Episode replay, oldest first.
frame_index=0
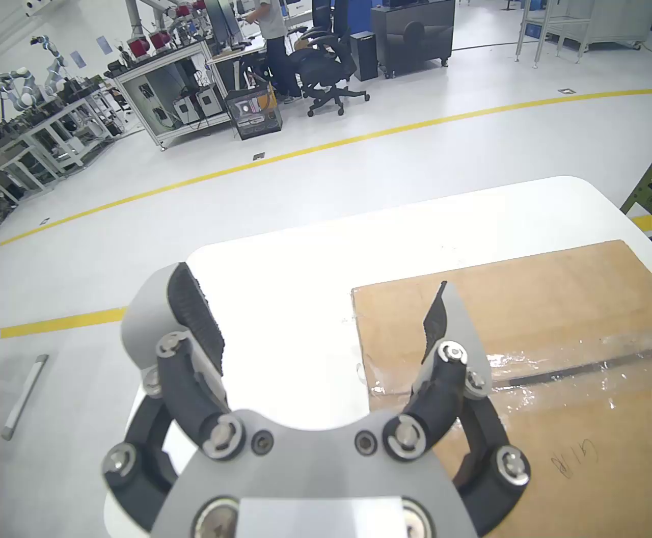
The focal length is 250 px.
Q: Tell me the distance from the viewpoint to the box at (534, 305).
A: Somewhere near 0.22 m.
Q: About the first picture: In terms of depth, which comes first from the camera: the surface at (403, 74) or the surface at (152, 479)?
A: The surface at (152, 479) is closer.
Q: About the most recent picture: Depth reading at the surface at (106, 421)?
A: Depth: 1.03 m.
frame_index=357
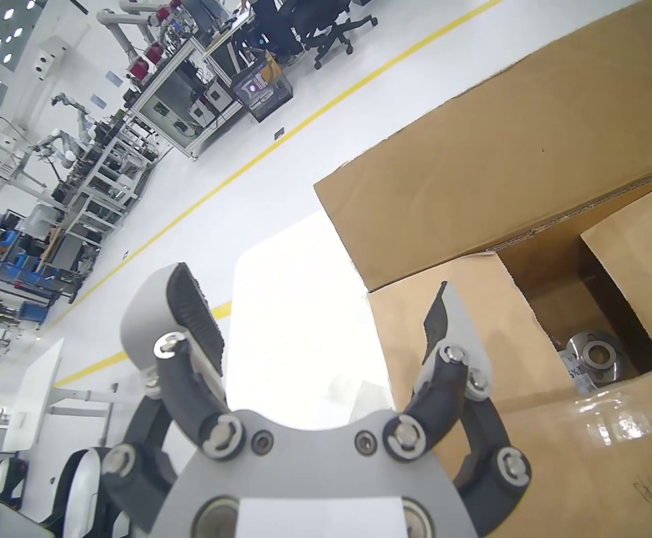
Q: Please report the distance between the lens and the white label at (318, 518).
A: 0.05 m.
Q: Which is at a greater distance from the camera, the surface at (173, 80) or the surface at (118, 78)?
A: The surface at (118, 78) is more distant.
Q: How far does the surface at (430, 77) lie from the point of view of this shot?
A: Somewhere near 1.45 m.
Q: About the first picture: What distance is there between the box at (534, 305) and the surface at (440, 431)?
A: Roughly 0.23 m in a straight line.
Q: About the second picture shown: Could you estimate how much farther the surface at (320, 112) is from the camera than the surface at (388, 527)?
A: About 1.91 m.
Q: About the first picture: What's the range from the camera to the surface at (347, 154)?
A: The surface at (347, 154) sits about 1.96 m away.
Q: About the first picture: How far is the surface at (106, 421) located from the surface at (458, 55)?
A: Roughly 4.89 m.
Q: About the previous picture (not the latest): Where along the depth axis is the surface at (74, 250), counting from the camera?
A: Approximately 1.99 m.
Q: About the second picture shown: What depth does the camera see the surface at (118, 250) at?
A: It's 3.40 m away.
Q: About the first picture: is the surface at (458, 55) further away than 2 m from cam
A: yes
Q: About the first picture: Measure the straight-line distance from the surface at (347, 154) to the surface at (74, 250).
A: 2.48 m
